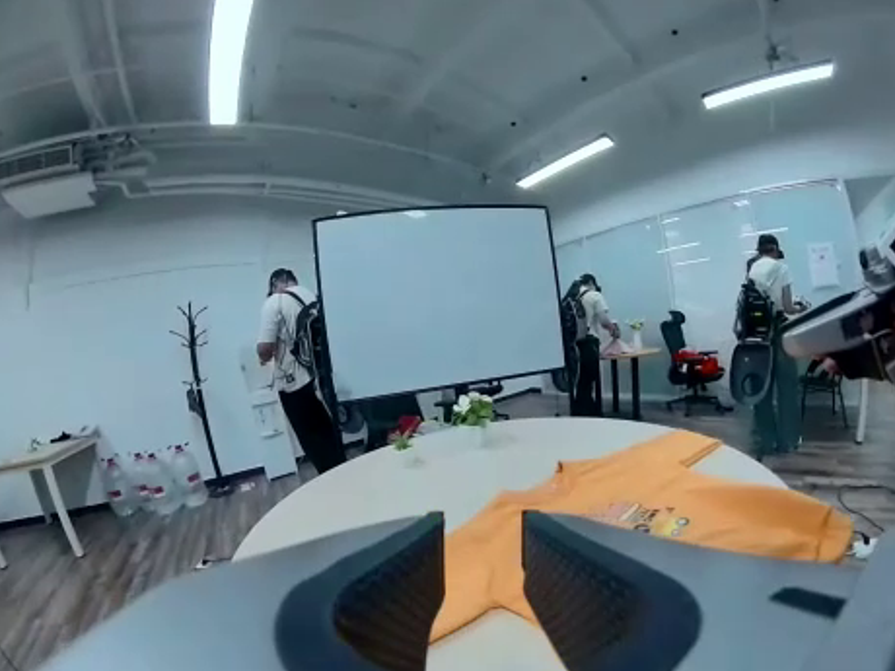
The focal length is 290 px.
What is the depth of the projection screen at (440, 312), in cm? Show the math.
Physical size ≈ 87.7 cm
Edges: (428, 208), (449, 386)
Apparent size = √((449 - 428)² + (386 - 208)²) = 179 px
Depth = focal length × physical size / apparent size = 290 × 87.7 / 179 = 142.1 cm
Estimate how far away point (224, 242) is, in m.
2.256
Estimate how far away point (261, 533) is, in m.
0.431
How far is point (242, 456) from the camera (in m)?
2.283
